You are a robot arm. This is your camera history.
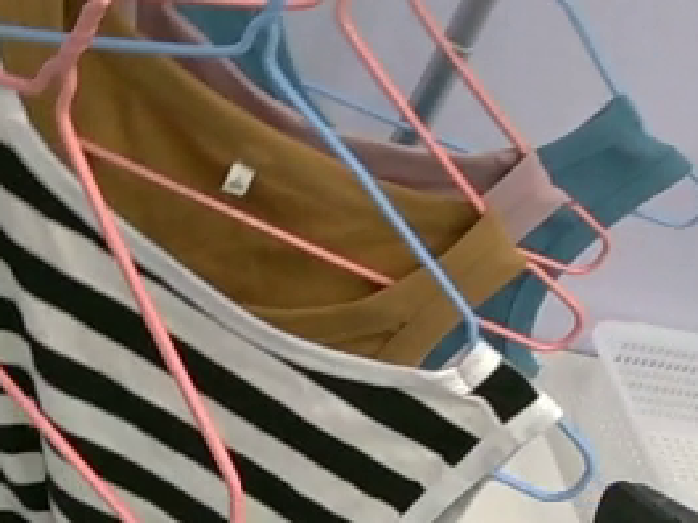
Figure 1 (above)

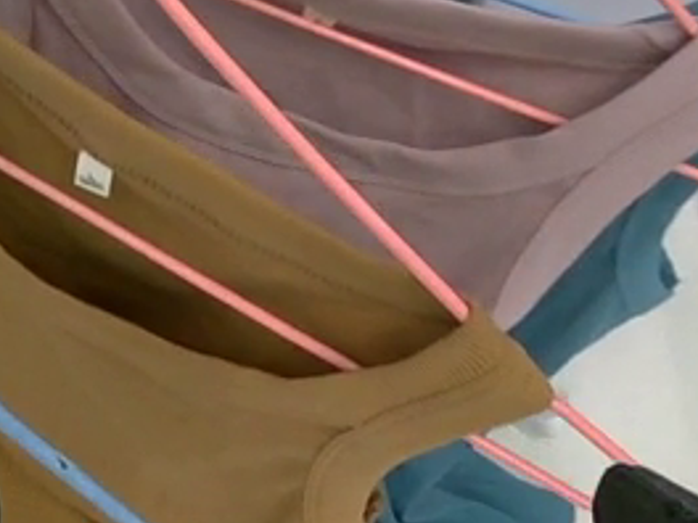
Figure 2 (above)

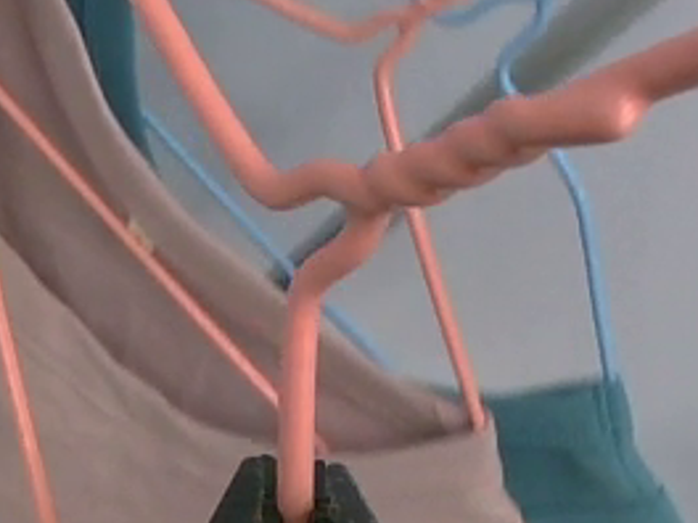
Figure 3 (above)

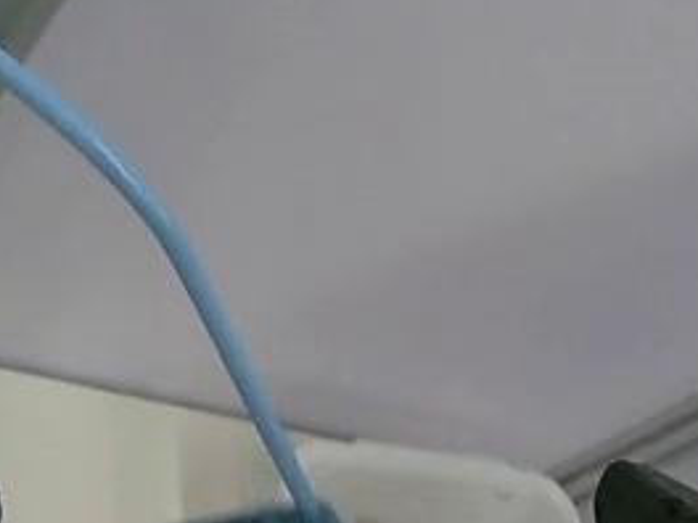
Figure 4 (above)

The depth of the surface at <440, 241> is 0.589 m.
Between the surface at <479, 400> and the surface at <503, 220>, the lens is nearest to the surface at <503, 220>.
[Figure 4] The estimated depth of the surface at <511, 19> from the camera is 0.458 m.
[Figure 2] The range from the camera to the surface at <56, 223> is 0.331 m.
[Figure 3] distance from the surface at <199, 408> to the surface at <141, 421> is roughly 0.025 m
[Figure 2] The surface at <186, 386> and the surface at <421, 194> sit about 0.142 m from each other.
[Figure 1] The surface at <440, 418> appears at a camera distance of 0.421 m.
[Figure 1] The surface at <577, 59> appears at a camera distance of 0.873 m.
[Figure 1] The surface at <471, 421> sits 0.418 m from the camera.
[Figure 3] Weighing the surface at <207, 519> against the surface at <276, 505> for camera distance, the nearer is the surface at <276, 505>.
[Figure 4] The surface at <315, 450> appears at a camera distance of 0.612 m.
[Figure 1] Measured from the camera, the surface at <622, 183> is 0.631 m away.
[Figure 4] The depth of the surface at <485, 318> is 0.668 m.
